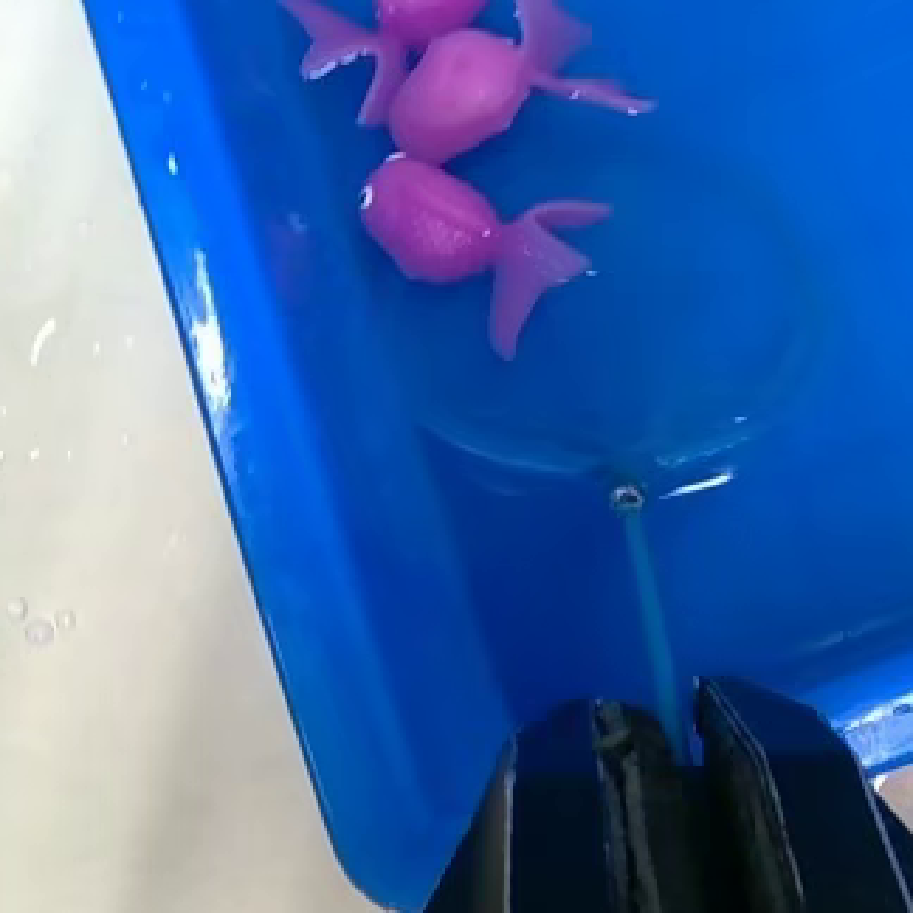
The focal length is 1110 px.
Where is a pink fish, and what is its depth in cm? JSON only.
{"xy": [438, 229], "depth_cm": 16.6}
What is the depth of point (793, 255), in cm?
17.5
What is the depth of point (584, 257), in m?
0.174
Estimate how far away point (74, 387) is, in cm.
20.4
